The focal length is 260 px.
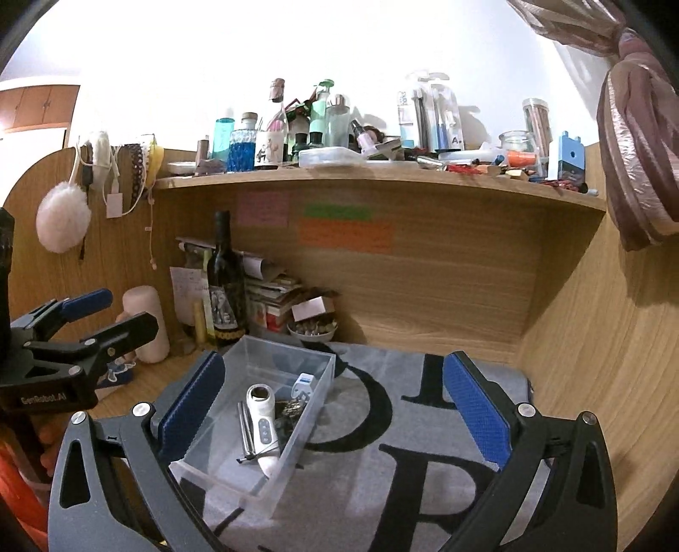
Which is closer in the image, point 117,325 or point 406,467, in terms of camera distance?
point 117,325

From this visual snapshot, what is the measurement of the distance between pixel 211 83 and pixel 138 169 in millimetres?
442

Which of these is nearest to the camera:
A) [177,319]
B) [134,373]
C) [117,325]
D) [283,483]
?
[117,325]

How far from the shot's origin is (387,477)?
251mm

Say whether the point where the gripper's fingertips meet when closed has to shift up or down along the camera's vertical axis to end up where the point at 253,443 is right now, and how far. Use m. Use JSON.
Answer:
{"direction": "down", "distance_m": 0.172}

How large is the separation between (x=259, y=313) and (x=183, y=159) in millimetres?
405

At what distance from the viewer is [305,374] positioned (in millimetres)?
397

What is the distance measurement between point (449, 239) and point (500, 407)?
45.9 cm

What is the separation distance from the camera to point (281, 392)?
0.401 metres

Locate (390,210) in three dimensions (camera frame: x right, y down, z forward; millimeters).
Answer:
(114, -141, 498)

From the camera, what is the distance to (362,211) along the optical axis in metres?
0.518

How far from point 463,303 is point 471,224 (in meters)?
0.162

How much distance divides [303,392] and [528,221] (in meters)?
0.518

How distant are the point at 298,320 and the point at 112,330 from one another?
0.445 meters

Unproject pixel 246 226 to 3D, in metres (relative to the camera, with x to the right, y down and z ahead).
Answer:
(-0.217, -0.140, 0.623)

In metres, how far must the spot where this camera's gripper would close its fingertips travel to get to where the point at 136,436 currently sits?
0.099

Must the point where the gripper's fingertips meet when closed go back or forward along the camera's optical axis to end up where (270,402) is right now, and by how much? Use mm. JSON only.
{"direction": "forward", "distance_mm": 203}

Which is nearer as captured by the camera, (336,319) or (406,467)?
(406,467)

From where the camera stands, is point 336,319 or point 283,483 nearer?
point 283,483

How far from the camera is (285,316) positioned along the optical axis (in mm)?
542

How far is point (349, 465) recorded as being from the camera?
0.272 metres

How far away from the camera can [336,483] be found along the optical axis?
24.5 cm

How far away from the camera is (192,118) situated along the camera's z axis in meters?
0.616

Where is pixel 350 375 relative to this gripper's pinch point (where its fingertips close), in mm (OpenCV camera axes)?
(32, 134, 325)

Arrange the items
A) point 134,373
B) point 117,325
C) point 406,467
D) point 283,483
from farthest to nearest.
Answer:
point 134,373, point 406,467, point 283,483, point 117,325

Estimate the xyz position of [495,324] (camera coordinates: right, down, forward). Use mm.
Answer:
(347, 91, 476)

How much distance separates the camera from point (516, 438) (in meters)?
0.055
